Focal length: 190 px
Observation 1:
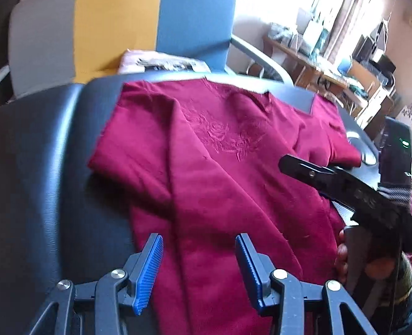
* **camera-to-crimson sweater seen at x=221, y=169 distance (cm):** 20.8
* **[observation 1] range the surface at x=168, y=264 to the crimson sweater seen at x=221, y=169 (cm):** 11.3
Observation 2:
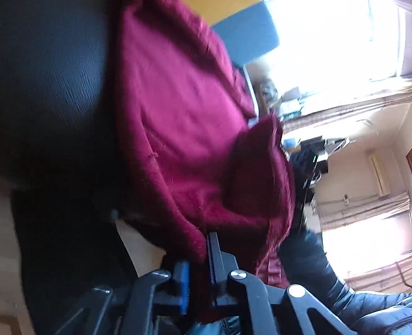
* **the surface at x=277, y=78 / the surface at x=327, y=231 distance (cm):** 238.9
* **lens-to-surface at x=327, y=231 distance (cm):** 244.9
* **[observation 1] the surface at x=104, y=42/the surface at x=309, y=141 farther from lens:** surface at x=104, y=42
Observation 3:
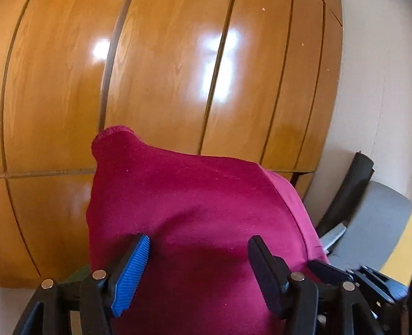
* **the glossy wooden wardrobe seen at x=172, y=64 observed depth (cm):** 64.3
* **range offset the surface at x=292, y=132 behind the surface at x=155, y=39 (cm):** 50.6
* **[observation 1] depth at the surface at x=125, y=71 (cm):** 61.3
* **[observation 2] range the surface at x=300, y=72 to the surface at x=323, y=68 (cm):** 28.0
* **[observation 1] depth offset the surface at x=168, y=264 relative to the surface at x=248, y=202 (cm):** -3.3
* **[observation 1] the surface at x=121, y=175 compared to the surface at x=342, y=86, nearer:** surface at x=121, y=175
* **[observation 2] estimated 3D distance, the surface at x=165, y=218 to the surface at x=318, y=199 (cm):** 321.9
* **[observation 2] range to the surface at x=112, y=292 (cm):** 5.7
